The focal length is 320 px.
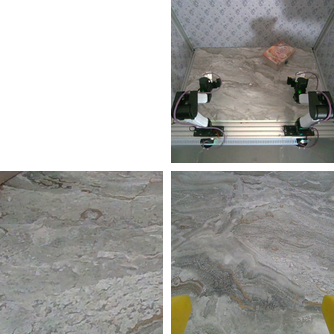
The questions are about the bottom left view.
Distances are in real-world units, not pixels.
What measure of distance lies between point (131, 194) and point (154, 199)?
17mm

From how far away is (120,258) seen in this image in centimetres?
19.5

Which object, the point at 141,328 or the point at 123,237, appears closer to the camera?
the point at 141,328

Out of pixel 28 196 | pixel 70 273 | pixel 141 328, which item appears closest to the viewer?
pixel 141 328

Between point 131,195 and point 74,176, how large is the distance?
0.049 m

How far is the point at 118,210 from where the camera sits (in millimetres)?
220

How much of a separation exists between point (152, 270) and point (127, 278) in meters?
0.016

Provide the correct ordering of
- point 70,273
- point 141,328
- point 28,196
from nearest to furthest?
point 141,328
point 70,273
point 28,196

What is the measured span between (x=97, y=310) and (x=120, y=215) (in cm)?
7.2

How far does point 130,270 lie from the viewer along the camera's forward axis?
0.189 meters

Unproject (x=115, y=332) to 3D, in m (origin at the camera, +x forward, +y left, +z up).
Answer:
(0.167, -0.018, -0.042)

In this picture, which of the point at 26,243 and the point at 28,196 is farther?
the point at 28,196

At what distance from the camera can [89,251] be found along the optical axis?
201mm

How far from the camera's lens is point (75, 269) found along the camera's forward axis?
0.638 feet

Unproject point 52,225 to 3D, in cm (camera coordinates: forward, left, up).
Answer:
(21.8, 1.8, 1.8)

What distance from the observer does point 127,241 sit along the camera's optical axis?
203mm

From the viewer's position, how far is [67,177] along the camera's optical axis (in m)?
0.248

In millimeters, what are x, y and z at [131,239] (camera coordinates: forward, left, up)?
(203, -32, 9)

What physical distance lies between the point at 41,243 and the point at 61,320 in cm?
5.6

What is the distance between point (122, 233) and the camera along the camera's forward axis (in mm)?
207

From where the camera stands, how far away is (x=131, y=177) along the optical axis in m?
0.240

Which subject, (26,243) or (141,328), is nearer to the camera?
(141,328)
